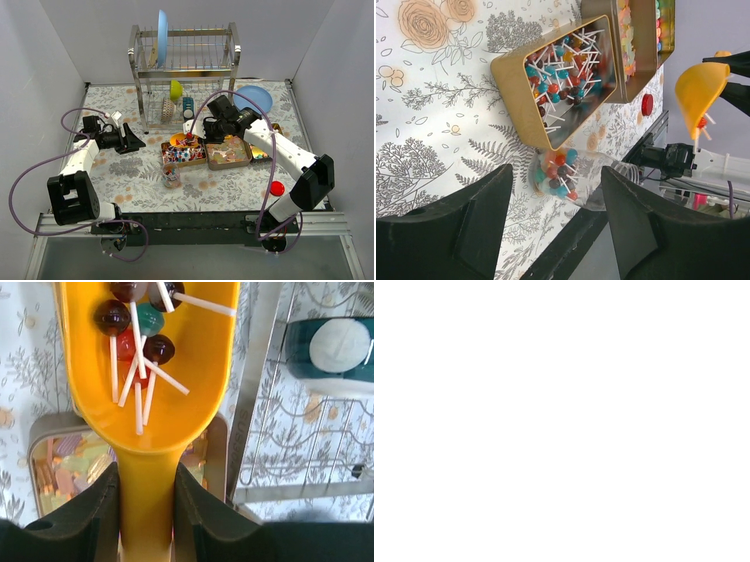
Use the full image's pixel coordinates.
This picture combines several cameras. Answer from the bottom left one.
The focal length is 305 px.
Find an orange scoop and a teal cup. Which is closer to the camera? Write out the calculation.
Orange scoop: at (201, 357), depth ≈ 11.2 cm
Teal cup: at (344, 353), depth ≈ 23.4 cm
Comparison: 11.2 < 23.4
Closer to the camera: orange scoop
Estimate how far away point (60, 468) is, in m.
0.30
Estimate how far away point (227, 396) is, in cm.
34.8
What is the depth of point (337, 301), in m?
0.36
